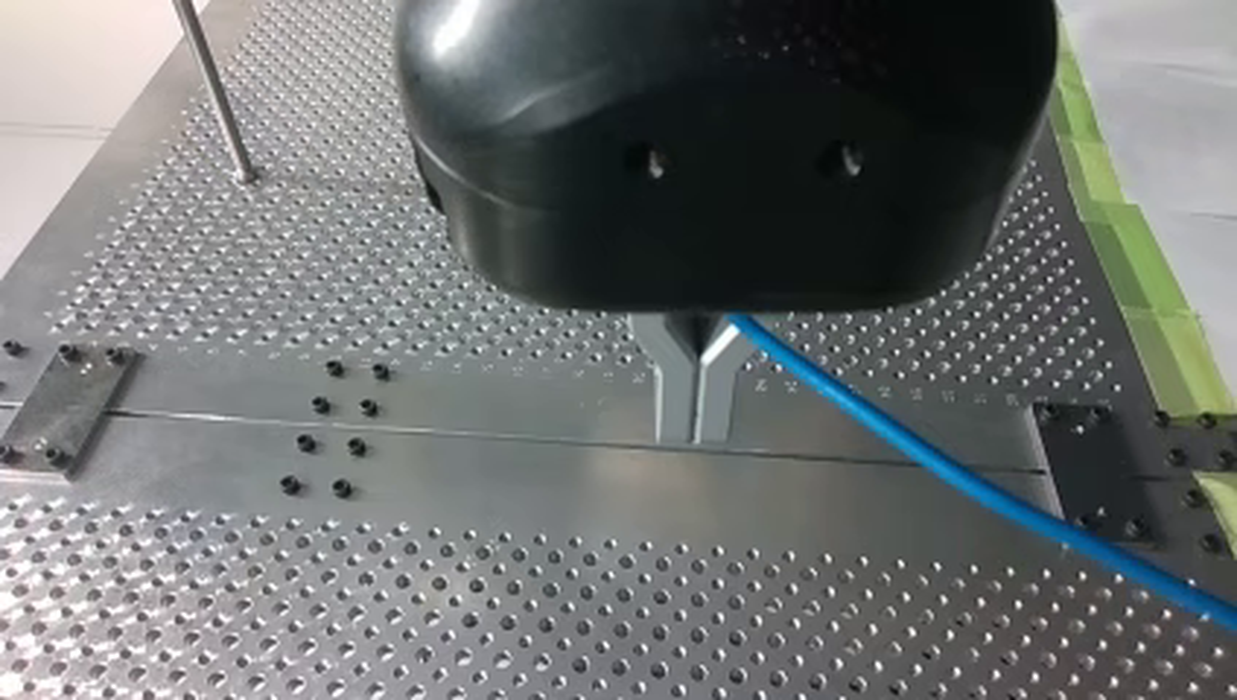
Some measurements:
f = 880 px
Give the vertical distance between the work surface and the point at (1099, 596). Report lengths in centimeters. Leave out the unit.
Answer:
0
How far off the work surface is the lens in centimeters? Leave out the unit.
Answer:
44
